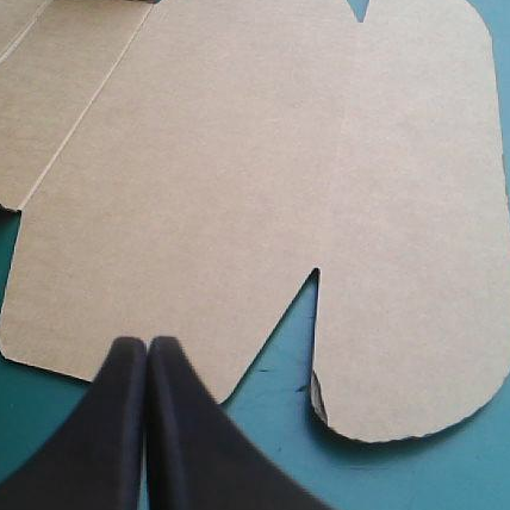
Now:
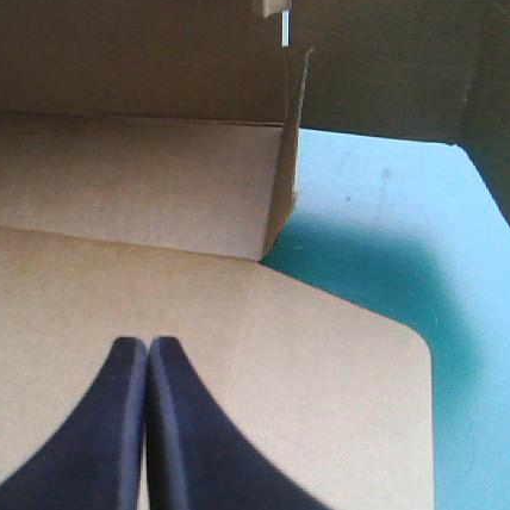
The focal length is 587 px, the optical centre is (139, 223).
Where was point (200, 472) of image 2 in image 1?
on the gripper
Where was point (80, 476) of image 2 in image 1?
on the gripper
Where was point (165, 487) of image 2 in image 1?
on the gripper
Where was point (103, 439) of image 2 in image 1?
on the gripper
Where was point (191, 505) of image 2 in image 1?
on the gripper
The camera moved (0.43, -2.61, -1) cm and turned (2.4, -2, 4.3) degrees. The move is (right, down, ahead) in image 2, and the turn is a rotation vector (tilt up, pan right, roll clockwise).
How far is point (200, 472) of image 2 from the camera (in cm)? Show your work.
In image 1: it moves with the camera, so can't triangulate
Estimated depth ~ 7.3 cm
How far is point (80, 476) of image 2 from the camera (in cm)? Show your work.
In image 1: it moves with the camera, so can't triangulate
Estimated depth ~ 7.1 cm
